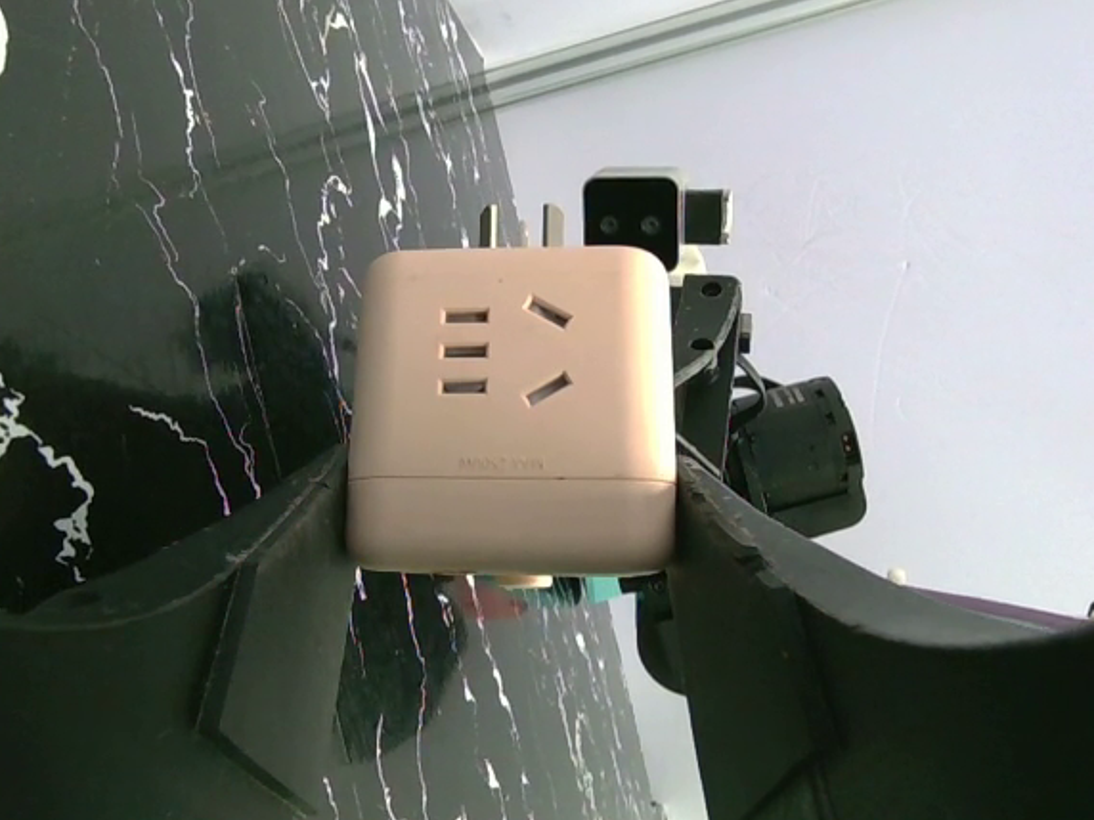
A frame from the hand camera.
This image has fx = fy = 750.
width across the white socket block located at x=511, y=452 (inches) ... 2.2
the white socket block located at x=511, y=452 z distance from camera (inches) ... 4.9
